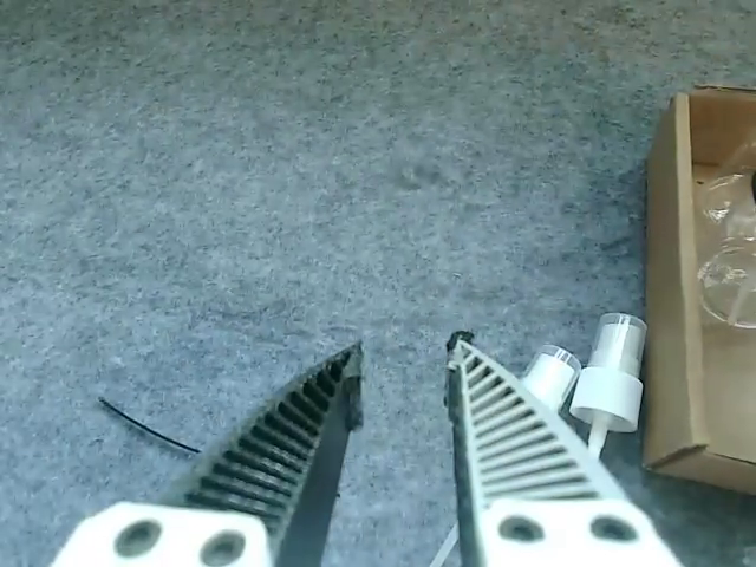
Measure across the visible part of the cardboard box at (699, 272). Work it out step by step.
Physical size ≈ 15.6 cm
Edge pixels: (699, 89), (699, 480)
Apparent size = 480 - 89 = 391 px
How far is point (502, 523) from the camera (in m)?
0.076
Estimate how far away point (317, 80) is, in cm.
30.5
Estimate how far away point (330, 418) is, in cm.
11.2
